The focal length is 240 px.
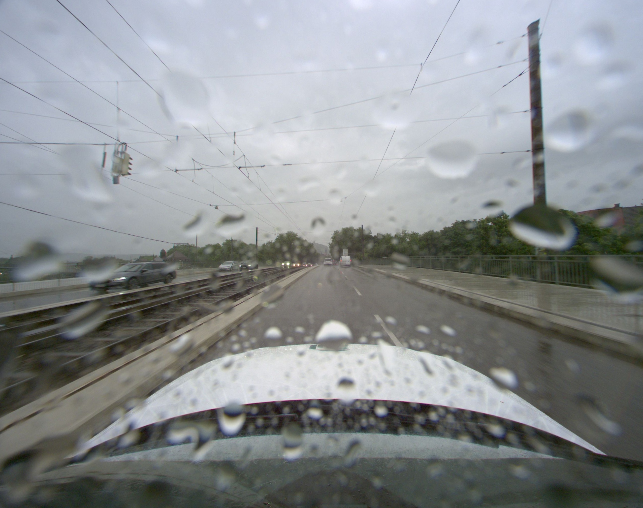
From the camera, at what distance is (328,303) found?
7.53 meters

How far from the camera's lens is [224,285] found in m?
12.6

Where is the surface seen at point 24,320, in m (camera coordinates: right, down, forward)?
(-7.73, 1.71, 6.16)

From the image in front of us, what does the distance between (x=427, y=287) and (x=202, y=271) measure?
91.2 ft

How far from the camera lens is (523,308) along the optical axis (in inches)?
234

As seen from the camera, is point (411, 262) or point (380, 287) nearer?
point (380, 287)

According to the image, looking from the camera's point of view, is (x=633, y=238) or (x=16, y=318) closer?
(x=16, y=318)

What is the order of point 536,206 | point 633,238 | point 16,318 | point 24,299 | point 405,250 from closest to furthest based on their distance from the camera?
point 16,318 < point 536,206 < point 24,299 < point 633,238 < point 405,250

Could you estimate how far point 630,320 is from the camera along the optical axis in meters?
4.68

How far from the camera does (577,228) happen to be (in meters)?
29.1

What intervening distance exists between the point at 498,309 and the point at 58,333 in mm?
10119

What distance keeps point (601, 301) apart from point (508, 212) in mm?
51149

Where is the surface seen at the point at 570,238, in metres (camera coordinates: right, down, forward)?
(33.06, -1.86, 32.55)

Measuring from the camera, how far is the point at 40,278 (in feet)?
56.0

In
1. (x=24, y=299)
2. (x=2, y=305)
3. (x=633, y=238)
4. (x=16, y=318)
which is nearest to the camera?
(x=16, y=318)

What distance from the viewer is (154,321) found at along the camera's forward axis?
228 inches

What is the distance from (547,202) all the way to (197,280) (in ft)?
60.1

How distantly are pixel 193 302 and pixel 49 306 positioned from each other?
170 inches

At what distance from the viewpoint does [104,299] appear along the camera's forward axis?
8.55 meters

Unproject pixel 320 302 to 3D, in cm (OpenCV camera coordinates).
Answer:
(-17, 160, 780)

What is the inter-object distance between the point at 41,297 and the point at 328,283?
15918 millimetres

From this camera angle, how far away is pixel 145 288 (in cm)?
1194

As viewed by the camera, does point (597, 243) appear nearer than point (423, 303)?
No
